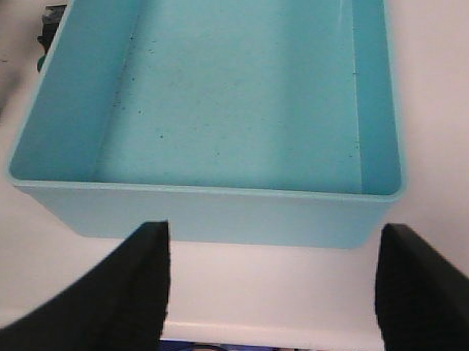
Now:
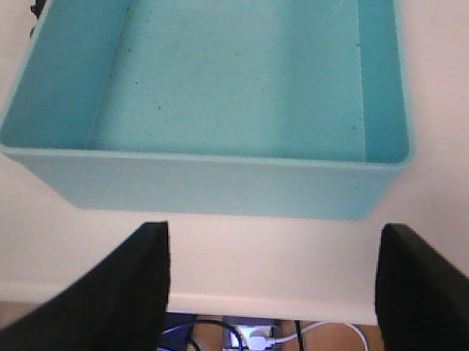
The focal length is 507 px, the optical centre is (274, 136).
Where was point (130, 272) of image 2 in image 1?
on the gripper
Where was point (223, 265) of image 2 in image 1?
[222, 293]
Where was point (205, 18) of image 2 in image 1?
[206, 48]
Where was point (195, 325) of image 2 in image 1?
[194, 350]
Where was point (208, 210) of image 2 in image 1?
[207, 237]
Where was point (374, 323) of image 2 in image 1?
out of view
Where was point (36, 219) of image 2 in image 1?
[39, 246]
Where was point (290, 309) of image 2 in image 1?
[288, 337]
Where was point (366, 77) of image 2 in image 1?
[362, 107]
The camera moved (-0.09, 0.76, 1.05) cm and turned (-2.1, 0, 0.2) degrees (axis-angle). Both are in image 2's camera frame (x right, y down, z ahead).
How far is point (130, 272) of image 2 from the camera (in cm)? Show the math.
Same point in image 1: it moves with the camera, so can't triangulate
Depth: about 8.9 cm
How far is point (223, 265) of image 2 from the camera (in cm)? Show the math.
Same point in image 1: (222, 293)
Lens distortion: small
With the camera's turn undone = (222, 293) rotated by (2.1, 0, -0.2) degrees = (223, 273)
Shift in y = 273 - 265 = 8 px, too small to triangulate
Depth: about 35.4 cm
